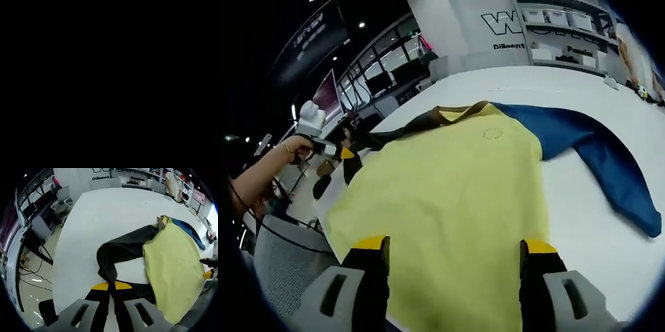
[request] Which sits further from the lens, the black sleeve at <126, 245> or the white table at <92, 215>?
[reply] the white table
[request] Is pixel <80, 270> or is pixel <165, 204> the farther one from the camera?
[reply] pixel <165, 204>
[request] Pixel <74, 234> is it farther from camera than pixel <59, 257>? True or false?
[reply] true
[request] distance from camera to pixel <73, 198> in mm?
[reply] approx. 1620 mm
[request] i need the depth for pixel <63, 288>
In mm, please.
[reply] approx. 143 mm
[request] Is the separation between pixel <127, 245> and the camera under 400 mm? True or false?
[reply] true
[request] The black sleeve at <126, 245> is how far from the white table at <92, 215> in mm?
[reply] approx. 223 mm
